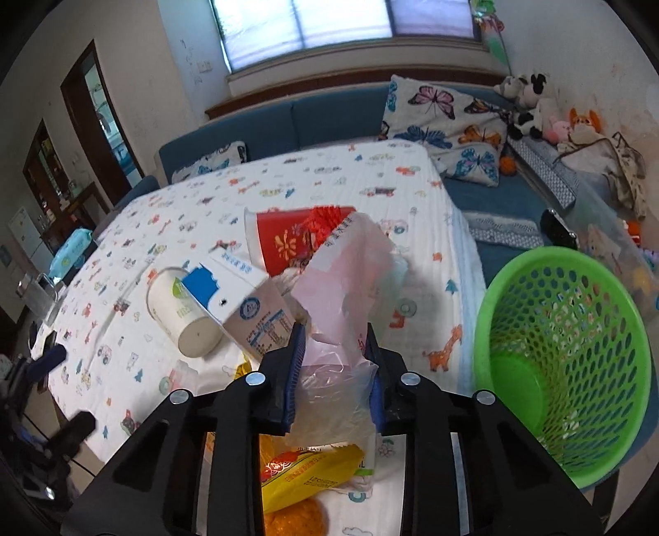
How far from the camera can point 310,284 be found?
4.78 inches

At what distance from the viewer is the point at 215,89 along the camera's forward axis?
1.457 metres

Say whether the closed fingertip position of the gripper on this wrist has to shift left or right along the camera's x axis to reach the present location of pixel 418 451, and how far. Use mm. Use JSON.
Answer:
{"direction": "right", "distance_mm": 20}

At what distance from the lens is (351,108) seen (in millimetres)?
1067

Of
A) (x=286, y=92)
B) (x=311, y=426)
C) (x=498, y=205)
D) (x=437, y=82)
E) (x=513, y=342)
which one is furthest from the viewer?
(x=286, y=92)

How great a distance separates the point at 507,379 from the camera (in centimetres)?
32.9

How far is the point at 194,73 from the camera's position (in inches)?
47.41

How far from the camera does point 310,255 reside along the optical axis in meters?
0.243

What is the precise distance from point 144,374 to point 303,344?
0.868ft

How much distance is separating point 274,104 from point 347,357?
1.436 meters

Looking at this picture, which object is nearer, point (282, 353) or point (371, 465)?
point (282, 353)

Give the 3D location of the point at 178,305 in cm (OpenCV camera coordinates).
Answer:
(-14.8, 3.8, 21.2)

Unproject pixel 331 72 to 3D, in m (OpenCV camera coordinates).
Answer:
(0.000, -1.279, 1.328)

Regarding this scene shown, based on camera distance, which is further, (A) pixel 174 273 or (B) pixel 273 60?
(B) pixel 273 60

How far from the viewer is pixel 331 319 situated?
10.5 centimetres

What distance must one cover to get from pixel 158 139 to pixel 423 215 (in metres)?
2.015

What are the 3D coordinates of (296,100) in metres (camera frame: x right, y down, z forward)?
(-0.181, -0.852, 1.105)

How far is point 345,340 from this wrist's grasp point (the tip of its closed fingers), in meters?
0.033

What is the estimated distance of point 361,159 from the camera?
18.68 inches

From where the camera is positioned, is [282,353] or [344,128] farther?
[344,128]

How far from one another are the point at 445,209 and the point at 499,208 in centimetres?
63.2

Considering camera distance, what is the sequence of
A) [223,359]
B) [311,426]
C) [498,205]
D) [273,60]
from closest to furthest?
[311,426], [223,359], [498,205], [273,60]

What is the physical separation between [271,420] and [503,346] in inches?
17.00

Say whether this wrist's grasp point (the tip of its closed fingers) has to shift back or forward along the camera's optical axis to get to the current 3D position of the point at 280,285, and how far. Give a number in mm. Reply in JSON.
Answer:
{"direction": "forward", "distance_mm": 81}

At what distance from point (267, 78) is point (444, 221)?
1992 millimetres

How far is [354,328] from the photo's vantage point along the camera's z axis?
0.106 metres

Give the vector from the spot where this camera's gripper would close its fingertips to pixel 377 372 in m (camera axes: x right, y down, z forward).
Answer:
(0.016, 0.002, -0.043)
